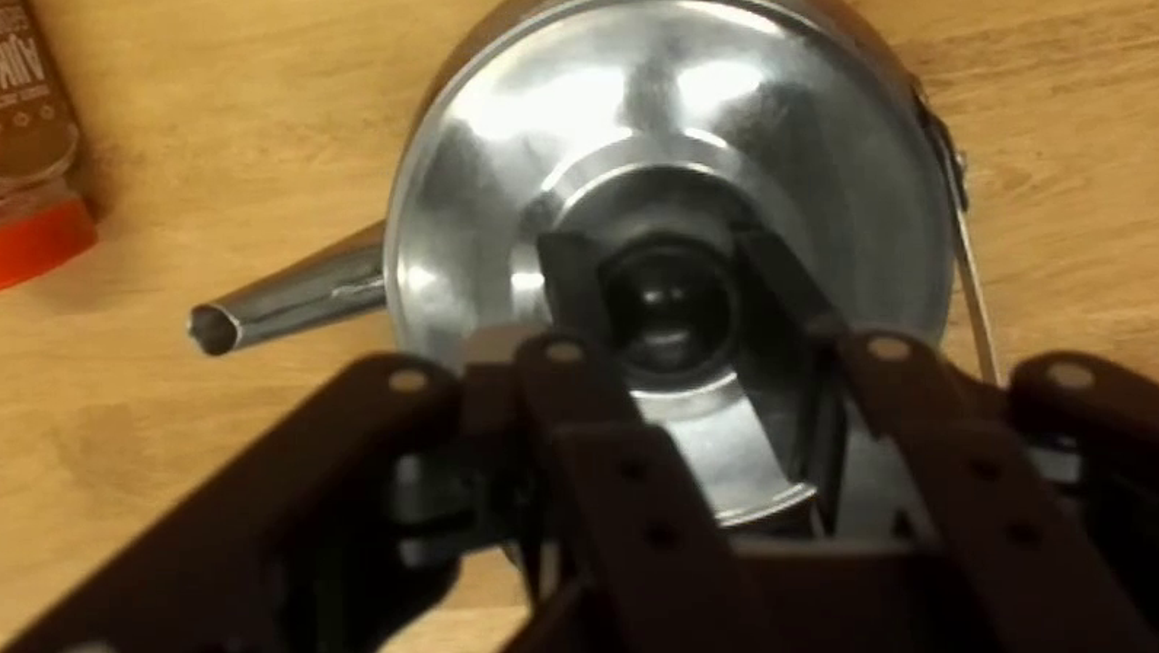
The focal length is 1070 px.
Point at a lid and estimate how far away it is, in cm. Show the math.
Pixel: (673, 111)
Edges: (400, 172), (931, 146)
Span in pixels = √((931 − 400)² + (172 − 146)²) = 532 px
Physical span ≈ 8.9 cm
Depth = focal length × physical span / span in pixels = 1070 × 8.9 / 532 = 17.9 cm
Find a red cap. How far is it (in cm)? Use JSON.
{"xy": [25, 247], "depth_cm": 27.1}
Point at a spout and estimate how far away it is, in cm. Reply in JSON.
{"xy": [329, 286], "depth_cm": 23.5}
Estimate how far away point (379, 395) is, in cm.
11.5
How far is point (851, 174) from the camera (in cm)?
17.7
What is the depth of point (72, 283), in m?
0.313
